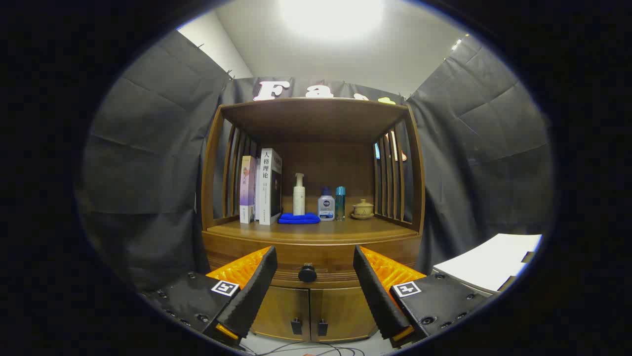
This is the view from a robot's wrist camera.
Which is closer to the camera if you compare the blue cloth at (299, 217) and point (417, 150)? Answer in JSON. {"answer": "point (417, 150)"}
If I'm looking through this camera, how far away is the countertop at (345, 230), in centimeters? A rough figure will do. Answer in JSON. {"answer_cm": 41}
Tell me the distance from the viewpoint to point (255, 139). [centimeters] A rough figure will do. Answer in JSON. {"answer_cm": 62}
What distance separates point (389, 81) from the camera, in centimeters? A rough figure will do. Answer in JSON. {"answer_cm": 152}
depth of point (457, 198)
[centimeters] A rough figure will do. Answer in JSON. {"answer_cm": 77}
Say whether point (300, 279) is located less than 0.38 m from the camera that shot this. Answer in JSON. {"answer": true}
